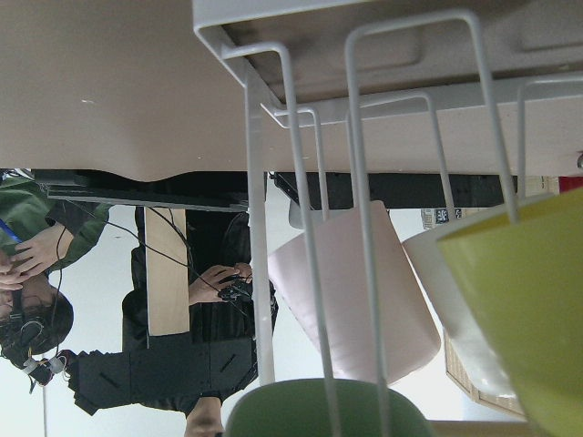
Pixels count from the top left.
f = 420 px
- Which is the far one, the point at (444, 299) or the point at (175, 262)?
- the point at (175, 262)
- What's the distance from my viewpoint to the point at (187, 375)?
- 103.7 cm
- So how far away from us is the point at (204, 139) in this picture?
- 34.3 cm
